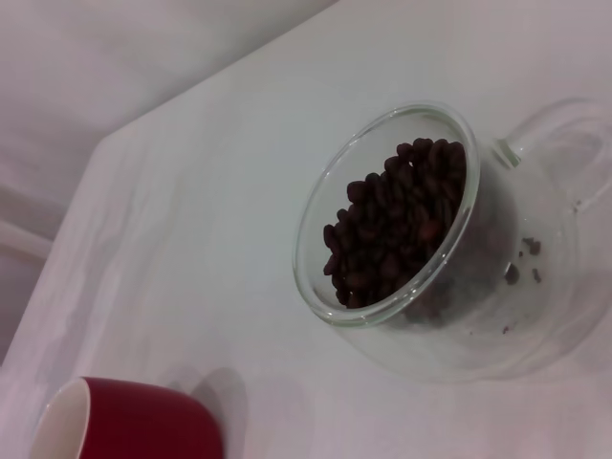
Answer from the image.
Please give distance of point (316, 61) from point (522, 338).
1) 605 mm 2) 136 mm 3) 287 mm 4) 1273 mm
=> 3
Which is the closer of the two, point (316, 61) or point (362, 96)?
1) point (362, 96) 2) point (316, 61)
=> 1
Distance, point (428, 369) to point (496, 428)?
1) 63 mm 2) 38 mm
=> 2
